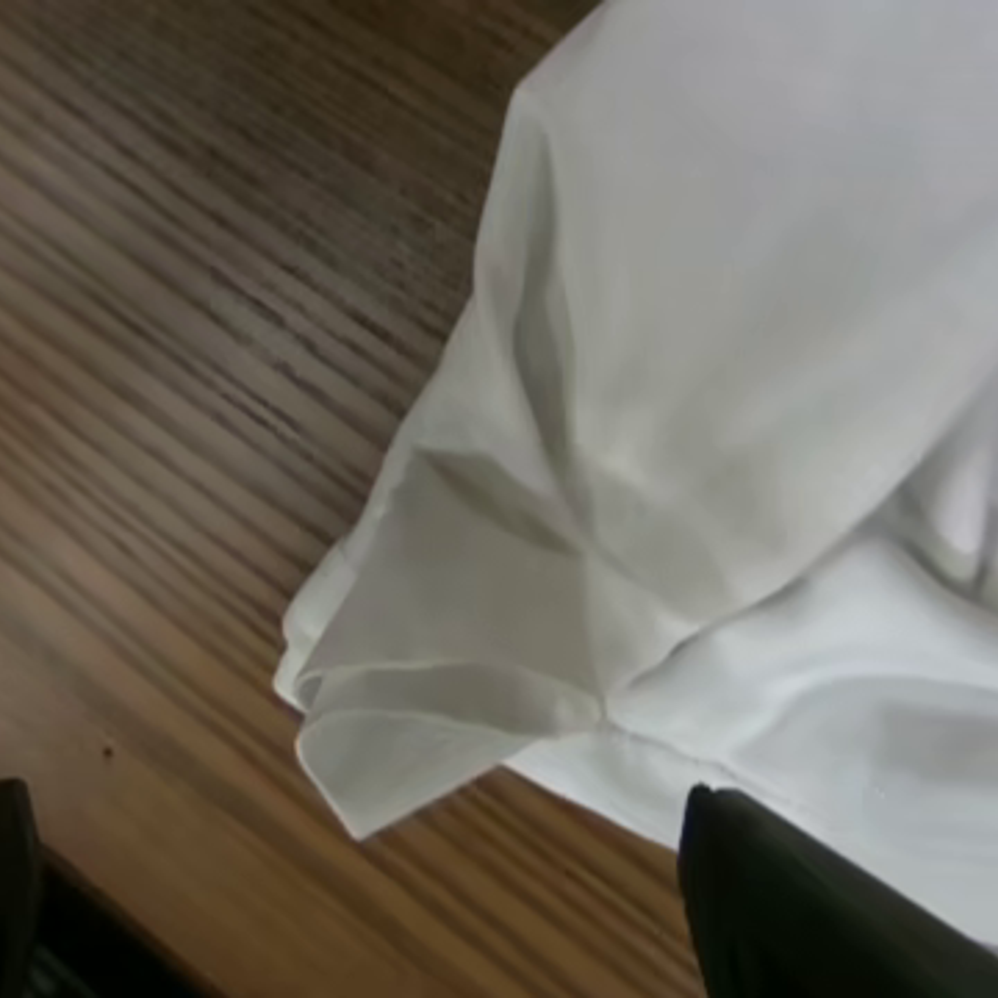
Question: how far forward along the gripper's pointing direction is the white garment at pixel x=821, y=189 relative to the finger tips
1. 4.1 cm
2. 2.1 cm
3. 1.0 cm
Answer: 1

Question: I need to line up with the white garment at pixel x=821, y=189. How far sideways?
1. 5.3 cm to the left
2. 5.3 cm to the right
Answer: 2

